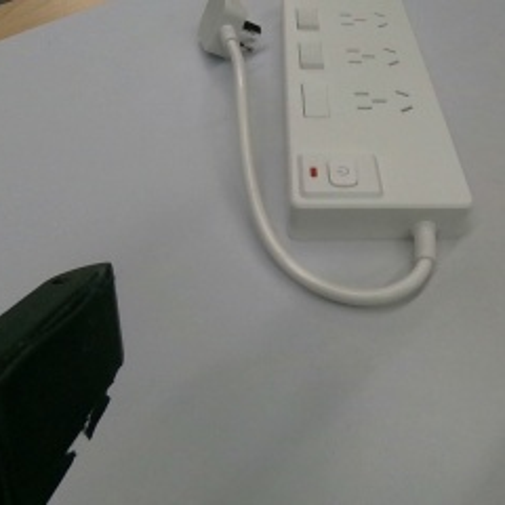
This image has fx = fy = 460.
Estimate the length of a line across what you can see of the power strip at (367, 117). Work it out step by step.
Physical size ≈ 8.5 cm
Edges: (286, 120), (442, 116)
Size in pixels = √((442 − 286)² + (120 − 116)²) = 156 px
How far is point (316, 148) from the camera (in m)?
0.230
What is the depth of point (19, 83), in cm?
29.5
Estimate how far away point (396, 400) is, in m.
0.182
